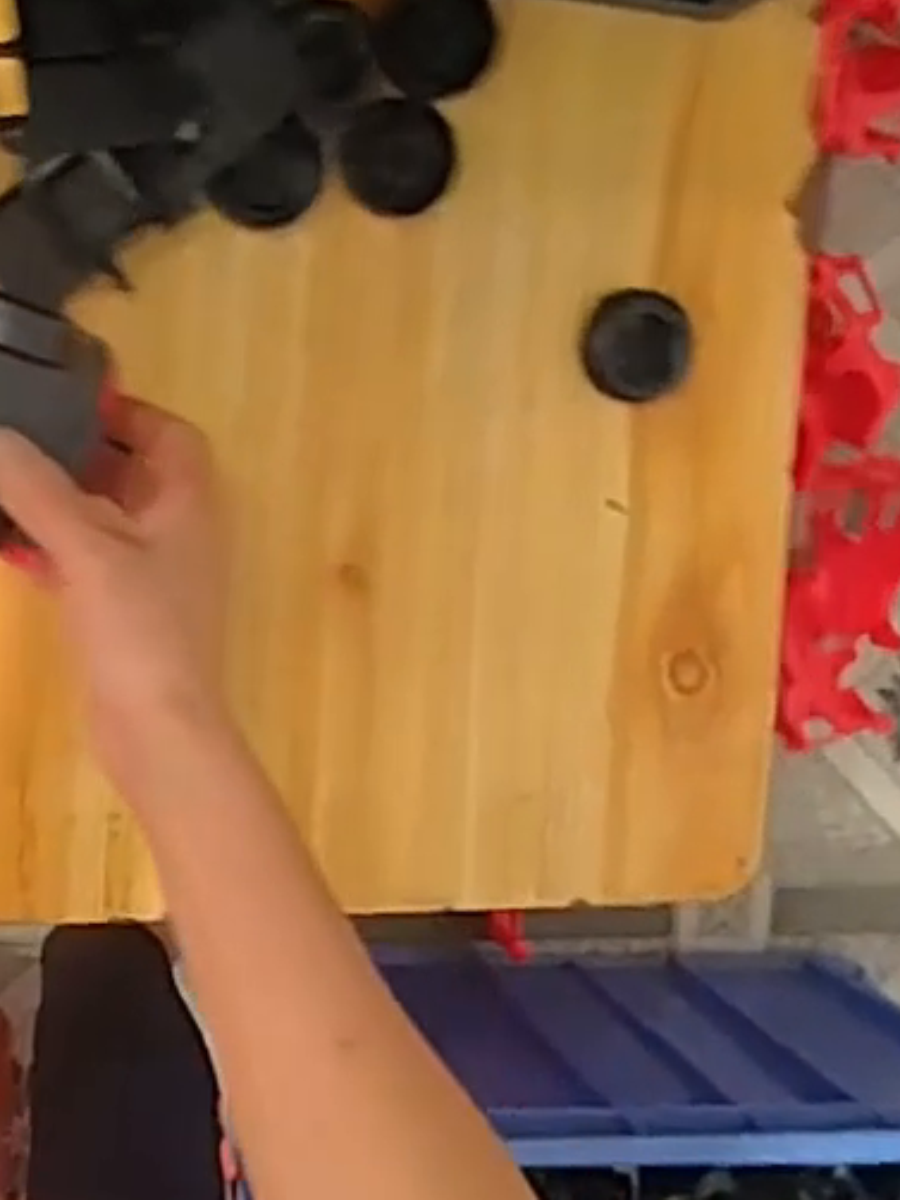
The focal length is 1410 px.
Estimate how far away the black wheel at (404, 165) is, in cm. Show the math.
Endpoints: (337, 157), (458, 157)
Actual size ≈ 5.0 cm
Apparent size = 458 − 337 = 121 px
Distance from the camera = focal length × actual size ÷ apparent size = 1410 × 5.0 ÷ 121 = 58.3 cm
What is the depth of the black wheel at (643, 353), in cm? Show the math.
Endpoints: (636, 287), (636, 405)
Actual size ≈ 5.1 cm
Apparent size = 405 − 287 = 118 px
Distance from the camera = focal length × actual size ÷ apparent size = 1410 × 5.1 ÷ 118 = 60.9 cm
